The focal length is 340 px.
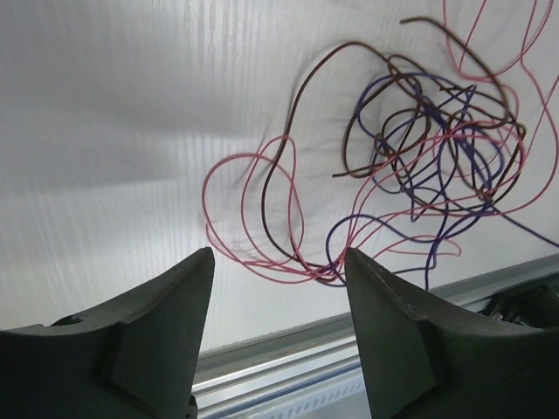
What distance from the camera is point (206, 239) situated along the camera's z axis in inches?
8.02

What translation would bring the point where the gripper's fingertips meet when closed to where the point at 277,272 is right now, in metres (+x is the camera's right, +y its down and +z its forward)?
(-0.001, 0.024, 0.097)

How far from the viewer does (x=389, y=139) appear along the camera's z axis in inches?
8.78

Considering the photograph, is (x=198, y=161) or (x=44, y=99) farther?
(x=198, y=161)

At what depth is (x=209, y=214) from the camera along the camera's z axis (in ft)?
0.638

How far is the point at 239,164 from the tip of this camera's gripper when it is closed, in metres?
0.061

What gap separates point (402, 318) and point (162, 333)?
0.193 feet

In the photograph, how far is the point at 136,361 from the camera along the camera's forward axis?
7.2 centimetres

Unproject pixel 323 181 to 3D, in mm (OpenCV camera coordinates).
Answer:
(27, -21, 218)

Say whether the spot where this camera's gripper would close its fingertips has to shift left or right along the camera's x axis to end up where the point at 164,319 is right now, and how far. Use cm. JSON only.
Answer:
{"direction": "left", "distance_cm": 2.8}

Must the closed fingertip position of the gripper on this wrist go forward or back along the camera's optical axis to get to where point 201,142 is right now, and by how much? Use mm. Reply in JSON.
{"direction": "forward", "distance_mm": 20}

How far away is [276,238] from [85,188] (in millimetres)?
116

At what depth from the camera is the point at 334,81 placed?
0.598 ft

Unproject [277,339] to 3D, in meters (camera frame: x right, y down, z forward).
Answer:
(-0.004, 0.107, 0.295)

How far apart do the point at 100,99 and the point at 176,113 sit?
0.031m

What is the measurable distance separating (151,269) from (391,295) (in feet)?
0.494

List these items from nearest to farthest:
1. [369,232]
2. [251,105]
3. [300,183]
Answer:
[251,105] → [300,183] → [369,232]

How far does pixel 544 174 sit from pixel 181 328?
38.5 centimetres

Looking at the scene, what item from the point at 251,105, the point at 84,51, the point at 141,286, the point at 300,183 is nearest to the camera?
the point at 141,286

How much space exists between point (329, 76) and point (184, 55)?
0.075 metres

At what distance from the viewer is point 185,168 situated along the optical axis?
173 millimetres

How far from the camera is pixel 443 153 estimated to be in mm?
252

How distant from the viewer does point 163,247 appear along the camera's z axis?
19.4 centimetres

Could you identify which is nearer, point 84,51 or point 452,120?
point 84,51

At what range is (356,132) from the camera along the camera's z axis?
208mm

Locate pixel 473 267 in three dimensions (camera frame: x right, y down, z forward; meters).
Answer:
(0.219, 0.060, 0.388)

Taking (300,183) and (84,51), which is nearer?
(84,51)
